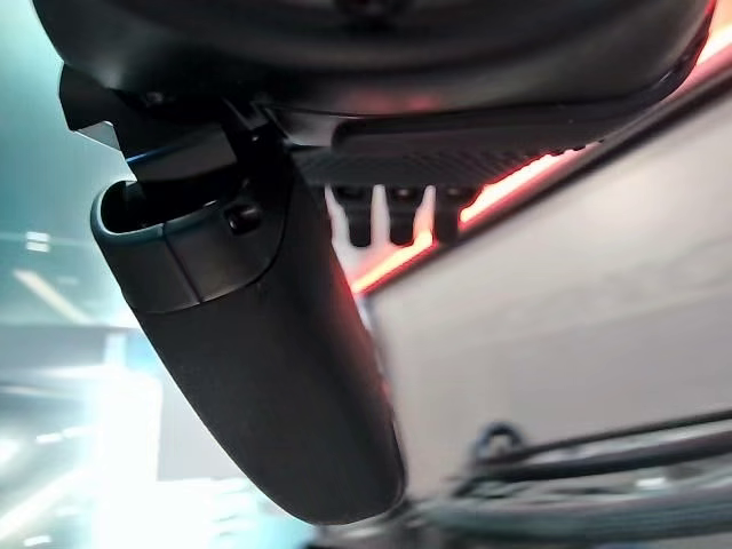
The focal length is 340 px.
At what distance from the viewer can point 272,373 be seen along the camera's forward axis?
7.1cm

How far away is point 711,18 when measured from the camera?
2.32 inches

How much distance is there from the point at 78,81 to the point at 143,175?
1.5cm

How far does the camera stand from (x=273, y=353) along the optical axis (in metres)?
0.069

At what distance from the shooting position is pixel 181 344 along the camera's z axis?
0.066 m

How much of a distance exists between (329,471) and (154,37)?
8.8 centimetres

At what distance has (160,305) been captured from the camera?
0.203 ft

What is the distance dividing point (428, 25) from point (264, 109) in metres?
0.027

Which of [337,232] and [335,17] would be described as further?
[337,232]

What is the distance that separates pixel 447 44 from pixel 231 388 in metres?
0.070

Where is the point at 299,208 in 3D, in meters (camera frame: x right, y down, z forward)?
(-0.012, -0.015, 0.065)

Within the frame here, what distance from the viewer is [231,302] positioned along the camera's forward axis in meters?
0.063

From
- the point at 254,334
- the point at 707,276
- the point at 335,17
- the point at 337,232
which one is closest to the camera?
the point at 335,17

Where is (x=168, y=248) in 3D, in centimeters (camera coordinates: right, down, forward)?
(-3.3, -0.6, 5.8)

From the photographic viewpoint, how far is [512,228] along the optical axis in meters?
0.851

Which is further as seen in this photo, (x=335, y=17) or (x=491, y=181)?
(x=491, y=181)

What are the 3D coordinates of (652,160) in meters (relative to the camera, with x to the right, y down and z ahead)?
(0.490, -0.214, 0.588)

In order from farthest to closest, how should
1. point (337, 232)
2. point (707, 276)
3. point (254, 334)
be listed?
1. point (707, 276)
2. point (337, 232)
3. point (254, 334)

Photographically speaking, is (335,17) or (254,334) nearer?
(335,17)

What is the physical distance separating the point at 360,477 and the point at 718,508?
26.1cm

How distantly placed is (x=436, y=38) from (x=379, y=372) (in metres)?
0.073

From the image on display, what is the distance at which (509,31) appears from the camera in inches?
1.79

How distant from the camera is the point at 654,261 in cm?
58.5
